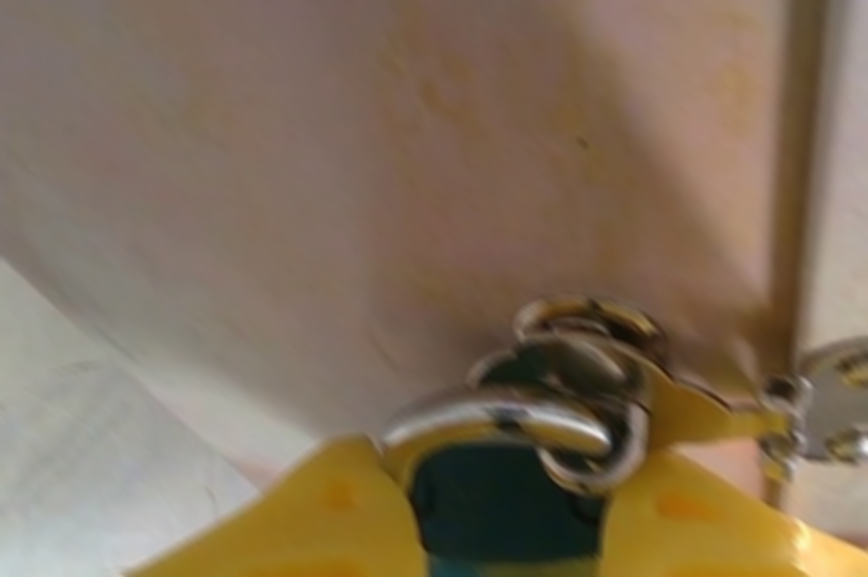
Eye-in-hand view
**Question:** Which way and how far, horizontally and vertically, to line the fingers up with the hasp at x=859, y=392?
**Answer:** right by 2.6 centimeters, then up by 2.2 centimeters

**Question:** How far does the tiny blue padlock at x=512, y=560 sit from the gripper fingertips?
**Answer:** 0.6 centimeters

